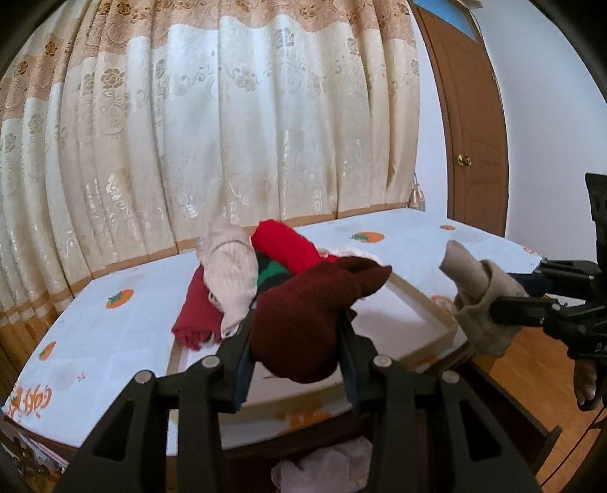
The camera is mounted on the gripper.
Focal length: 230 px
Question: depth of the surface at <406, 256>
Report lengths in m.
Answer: 0.429 meters

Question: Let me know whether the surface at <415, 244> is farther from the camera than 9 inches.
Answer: yes

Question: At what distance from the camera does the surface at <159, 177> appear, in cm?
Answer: 51.8 centimeters

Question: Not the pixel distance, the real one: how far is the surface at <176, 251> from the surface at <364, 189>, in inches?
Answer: 24.5 inches

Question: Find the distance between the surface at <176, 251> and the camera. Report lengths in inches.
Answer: 24.3 inches

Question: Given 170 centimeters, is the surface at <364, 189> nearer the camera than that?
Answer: yes

